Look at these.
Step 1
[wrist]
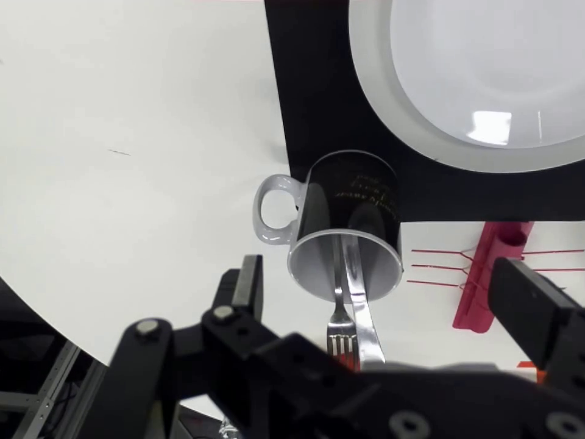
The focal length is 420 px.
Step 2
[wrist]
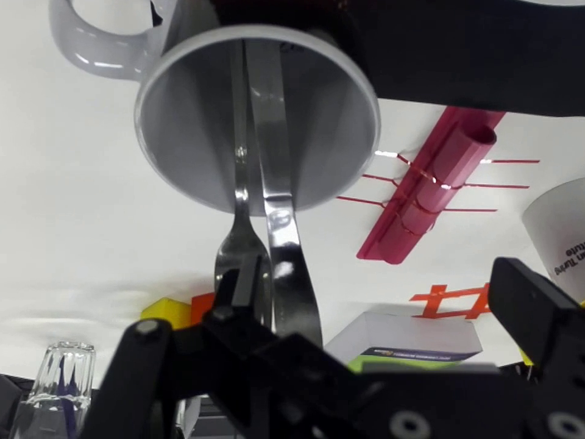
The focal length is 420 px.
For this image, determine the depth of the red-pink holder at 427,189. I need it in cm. 31.4
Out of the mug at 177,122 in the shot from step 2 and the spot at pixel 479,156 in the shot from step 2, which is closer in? mug at 177,122 in the shot from step 2
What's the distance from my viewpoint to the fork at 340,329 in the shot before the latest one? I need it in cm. 34.1
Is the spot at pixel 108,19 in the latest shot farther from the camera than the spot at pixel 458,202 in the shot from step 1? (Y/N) N
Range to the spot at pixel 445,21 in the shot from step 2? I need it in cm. 22.5
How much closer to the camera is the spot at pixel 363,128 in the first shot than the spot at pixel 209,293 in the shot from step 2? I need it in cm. 11.8
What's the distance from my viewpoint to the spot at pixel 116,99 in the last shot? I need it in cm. 25.5
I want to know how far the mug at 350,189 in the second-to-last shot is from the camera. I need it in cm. 32.1
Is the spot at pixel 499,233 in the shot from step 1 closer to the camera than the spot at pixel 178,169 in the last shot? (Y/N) N
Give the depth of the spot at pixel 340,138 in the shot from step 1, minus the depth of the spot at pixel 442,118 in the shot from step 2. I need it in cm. 7.2
